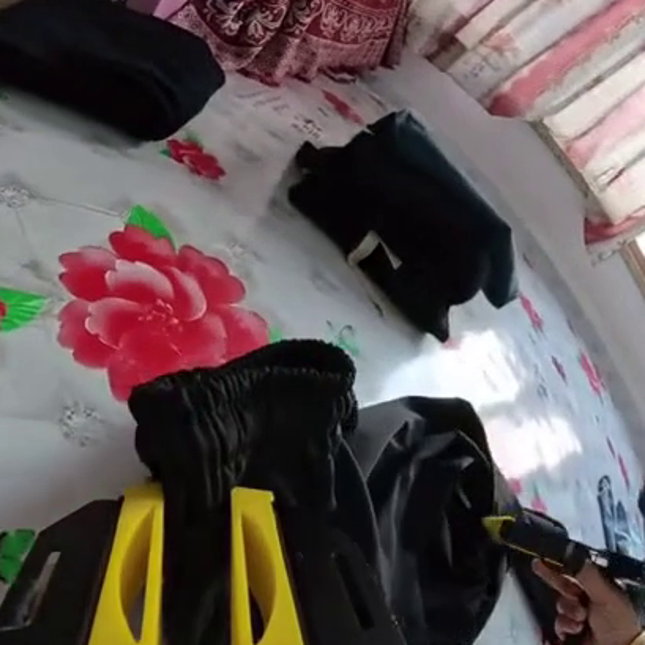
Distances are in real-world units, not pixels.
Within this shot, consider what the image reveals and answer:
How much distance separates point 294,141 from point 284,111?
0.130m

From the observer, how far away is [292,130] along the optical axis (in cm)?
82.3

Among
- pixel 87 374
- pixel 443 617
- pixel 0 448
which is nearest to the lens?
pixel 0 448

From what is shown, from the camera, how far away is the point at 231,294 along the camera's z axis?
1.402 feet

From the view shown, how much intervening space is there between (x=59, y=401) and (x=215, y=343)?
14.9 cm

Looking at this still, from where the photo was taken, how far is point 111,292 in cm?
33.6

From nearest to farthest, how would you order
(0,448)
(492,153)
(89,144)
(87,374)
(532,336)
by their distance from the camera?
(0,448) < (87,374) < (89,144) < (532,336) < (492,153)

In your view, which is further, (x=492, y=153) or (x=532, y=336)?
(x=492, y=153)

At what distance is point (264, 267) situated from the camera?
490mm

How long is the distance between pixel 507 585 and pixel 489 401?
0.310 meters

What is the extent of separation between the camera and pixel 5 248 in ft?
0.975

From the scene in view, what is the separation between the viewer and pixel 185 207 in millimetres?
465

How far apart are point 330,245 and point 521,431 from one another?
0.475m

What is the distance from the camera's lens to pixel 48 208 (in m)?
0.347

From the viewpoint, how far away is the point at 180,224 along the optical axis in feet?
1.452

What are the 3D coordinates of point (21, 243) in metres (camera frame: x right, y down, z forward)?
(-0.229, -0.081, 0.309)

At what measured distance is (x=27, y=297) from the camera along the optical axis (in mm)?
285

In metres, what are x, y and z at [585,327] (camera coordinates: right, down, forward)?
(1.139, -0.062, 1.842)

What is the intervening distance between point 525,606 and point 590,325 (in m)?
1.692

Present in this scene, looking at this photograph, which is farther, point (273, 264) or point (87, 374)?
point (273, 264)

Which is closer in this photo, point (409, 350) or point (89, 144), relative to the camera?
point (89, 144)

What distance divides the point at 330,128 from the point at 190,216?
0.626 meters

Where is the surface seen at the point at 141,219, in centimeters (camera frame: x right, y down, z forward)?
(-16.4, -10.6, 41.0)
